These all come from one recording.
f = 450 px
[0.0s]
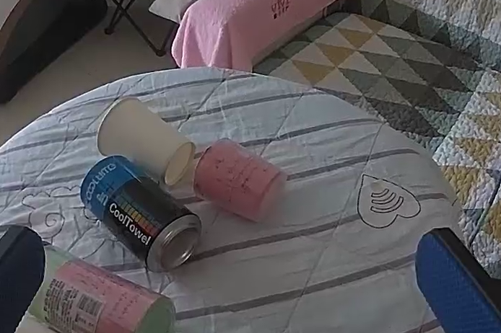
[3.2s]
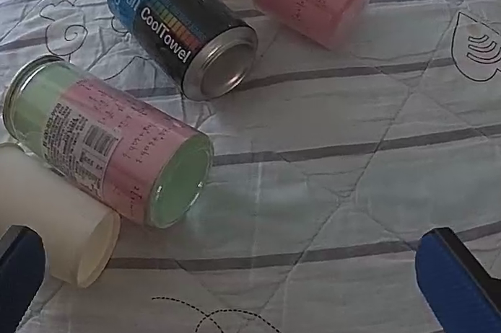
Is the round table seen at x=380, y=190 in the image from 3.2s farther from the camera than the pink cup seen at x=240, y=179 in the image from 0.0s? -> Nope
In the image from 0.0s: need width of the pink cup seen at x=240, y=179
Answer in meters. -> 0.081 metres
